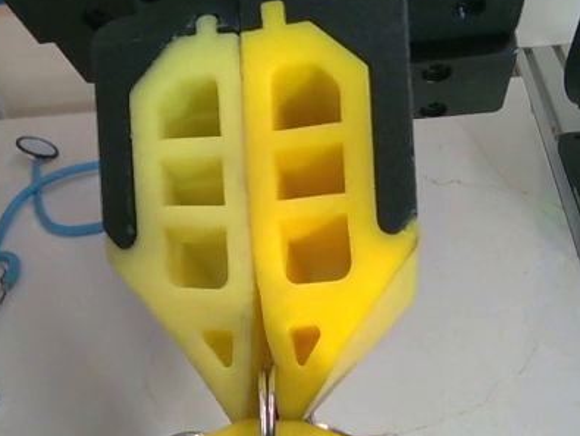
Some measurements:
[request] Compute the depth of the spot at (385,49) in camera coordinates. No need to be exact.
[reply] Its depth is about 3 inches.
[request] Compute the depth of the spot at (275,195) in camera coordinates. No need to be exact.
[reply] Its depth is about 3 inches.
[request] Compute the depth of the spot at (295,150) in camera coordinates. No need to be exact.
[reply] Its depth is about 3 inches.
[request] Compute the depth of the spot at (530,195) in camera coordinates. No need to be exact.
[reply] Its depth is about 17 inches.
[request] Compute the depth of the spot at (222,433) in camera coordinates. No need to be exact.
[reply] Its depth is about 3 inches.
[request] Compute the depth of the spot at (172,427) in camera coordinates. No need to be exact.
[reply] Its depth is about 13 inches.
